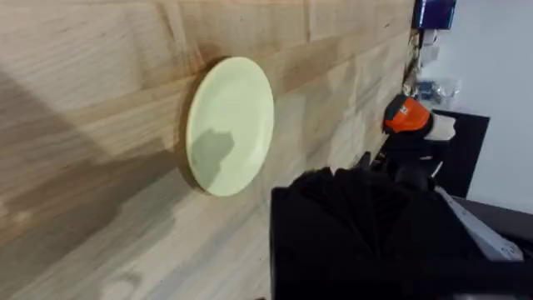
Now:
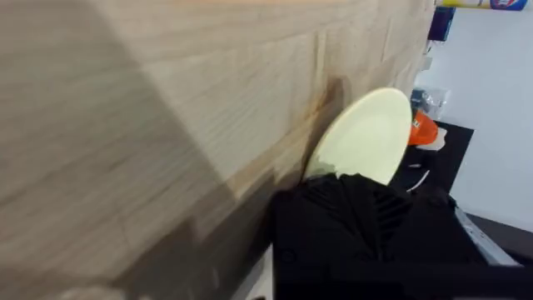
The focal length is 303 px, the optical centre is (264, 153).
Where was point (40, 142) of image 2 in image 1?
out of view
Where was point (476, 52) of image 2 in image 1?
[484, 38]
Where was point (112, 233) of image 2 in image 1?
out of view
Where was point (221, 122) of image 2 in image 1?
[27, 62]
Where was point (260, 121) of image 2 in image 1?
[90, 69]
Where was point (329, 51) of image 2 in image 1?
[194, 22]
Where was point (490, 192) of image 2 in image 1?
[514, 182]
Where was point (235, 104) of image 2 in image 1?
[43, 50]
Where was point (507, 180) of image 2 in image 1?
[532, 168]
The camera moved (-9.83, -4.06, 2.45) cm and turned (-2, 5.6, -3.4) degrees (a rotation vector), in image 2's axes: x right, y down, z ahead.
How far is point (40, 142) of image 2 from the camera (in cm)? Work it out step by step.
In image 1: out of view, so can't triangulate
Depth by eye ≈ 4.9 cm
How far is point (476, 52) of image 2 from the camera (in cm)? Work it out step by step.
In image 1: (484, 38)
Lens distortion: small
Corrected for the turn = (484, 38) rotated by (2, -5.6, 3.4) degrees = (450, 45)
Parallax in x = 450 - 476 = -26 px
Pixels from centre = 450 - 264 = 186 px
Depth = (focal length * move right - pixels from centre * move ahead) / parallax = (303 * (-9.83) - 186 * 2.45) / (-26) = (-2978.49 - 455.7) / (-26) = -3434.19 / (-26) = 132.1 cm
